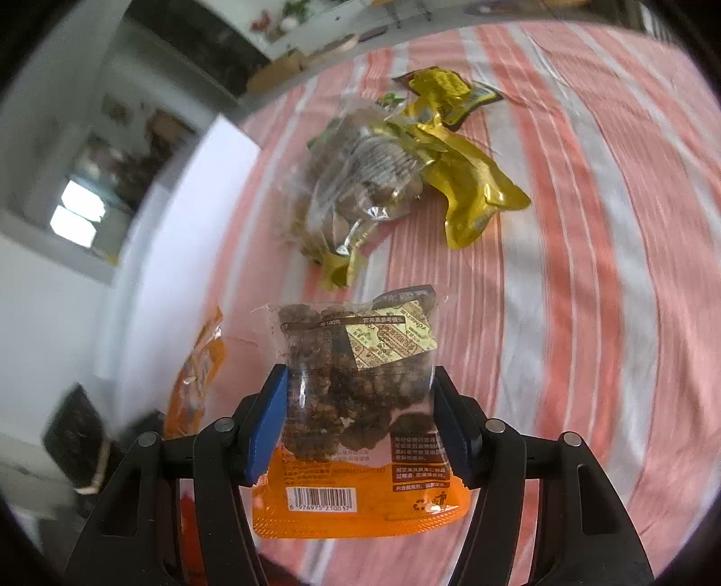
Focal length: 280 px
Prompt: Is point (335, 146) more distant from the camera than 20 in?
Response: Nope.

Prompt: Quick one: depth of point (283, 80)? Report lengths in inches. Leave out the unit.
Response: 79.1

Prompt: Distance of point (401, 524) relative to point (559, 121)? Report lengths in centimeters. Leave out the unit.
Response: 29.8

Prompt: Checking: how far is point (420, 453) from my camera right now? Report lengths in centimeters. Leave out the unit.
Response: 9.1

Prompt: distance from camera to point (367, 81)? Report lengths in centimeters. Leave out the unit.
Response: 31.5

